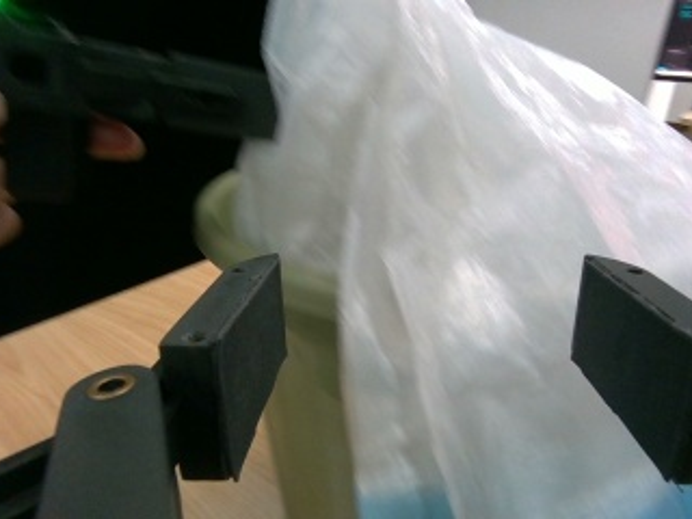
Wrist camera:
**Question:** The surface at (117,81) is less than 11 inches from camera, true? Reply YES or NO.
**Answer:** YES

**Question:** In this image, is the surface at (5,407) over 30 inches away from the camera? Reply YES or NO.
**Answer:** NO

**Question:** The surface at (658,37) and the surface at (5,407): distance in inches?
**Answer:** 73.0 inches

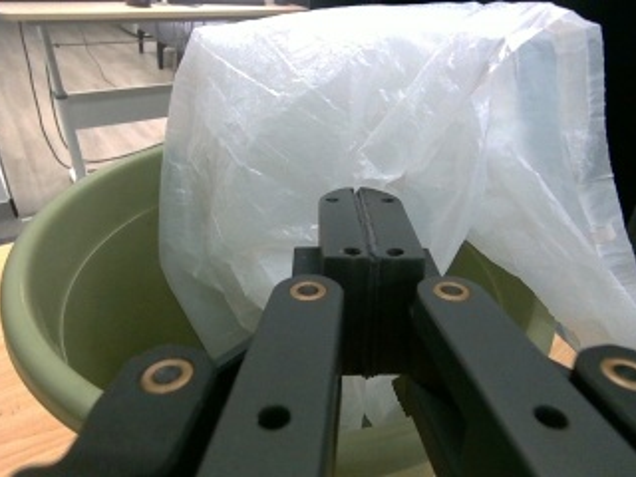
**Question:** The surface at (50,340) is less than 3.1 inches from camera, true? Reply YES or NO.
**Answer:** NO

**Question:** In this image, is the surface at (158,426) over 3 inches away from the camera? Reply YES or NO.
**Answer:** NO

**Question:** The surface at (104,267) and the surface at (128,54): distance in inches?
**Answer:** 169.5 inches

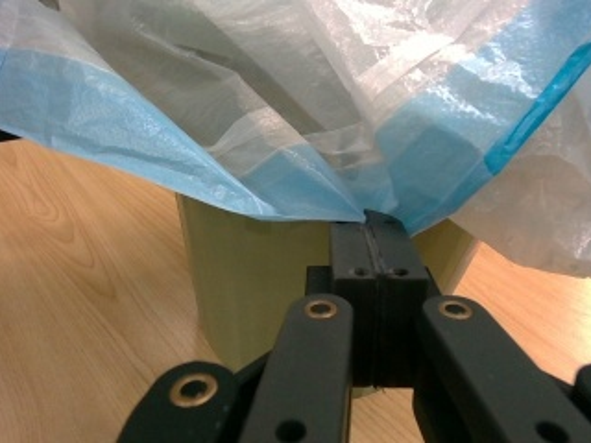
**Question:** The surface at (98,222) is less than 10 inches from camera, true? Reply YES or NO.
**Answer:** NO

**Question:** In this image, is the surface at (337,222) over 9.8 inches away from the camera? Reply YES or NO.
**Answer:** NO

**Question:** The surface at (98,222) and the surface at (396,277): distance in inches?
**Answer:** 13.5 inches

